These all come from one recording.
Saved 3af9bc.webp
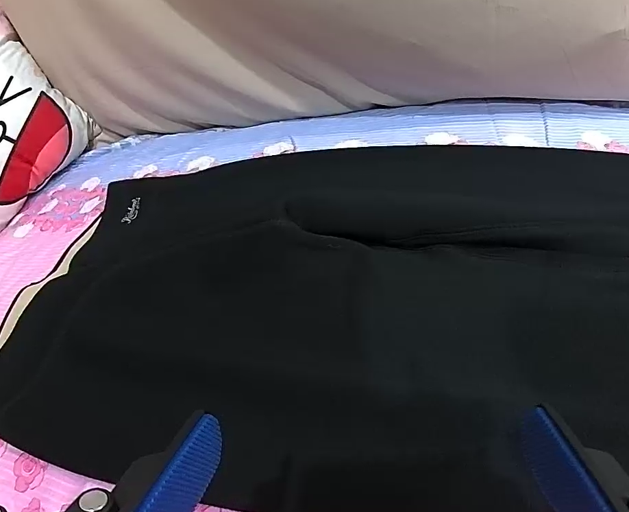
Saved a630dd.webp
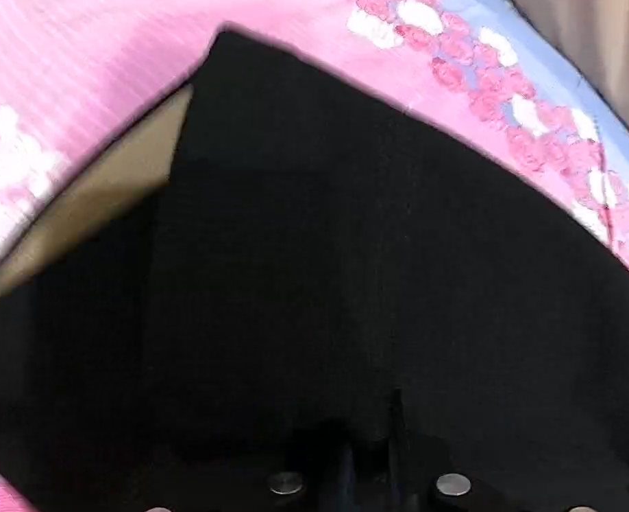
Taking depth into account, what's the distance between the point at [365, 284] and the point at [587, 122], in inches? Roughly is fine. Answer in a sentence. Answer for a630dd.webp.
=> My estimate is 12in.
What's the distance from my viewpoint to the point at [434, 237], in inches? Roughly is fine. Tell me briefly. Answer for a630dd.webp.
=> Approximately 6in.
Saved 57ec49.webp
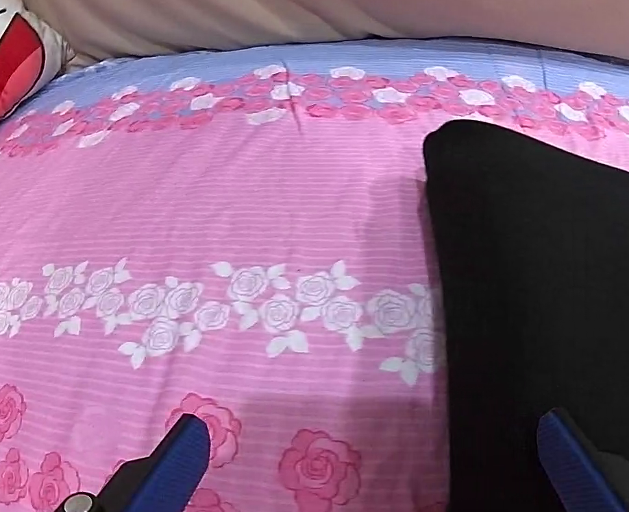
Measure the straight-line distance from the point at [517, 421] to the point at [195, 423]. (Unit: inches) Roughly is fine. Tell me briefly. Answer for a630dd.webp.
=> roughly 5in
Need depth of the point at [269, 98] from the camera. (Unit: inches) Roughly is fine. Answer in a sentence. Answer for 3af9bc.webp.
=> It's roughly 21in from the lens.
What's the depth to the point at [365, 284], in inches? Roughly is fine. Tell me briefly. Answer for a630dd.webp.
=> 6in or so.
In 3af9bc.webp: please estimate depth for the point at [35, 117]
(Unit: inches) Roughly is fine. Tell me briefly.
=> Estimated at 21in.
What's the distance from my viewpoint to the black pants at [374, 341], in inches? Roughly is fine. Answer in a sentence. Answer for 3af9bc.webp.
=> The black pants at [374, 341] sit about 9in away.
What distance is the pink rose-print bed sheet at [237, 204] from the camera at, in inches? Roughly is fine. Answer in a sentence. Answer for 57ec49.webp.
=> The depth is 11in.
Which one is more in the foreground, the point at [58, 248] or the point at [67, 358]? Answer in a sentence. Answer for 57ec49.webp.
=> The point at [67, 358] is the nearer one.
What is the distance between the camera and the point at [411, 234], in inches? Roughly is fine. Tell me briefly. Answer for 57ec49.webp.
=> 10in or so.
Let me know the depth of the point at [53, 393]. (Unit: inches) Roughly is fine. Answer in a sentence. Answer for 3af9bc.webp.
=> It's 10in away.
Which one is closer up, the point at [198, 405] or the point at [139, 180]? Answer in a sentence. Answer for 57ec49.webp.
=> The point at [198, 405] is in front.
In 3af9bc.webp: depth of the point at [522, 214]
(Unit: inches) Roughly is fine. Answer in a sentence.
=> It's about 11in away.
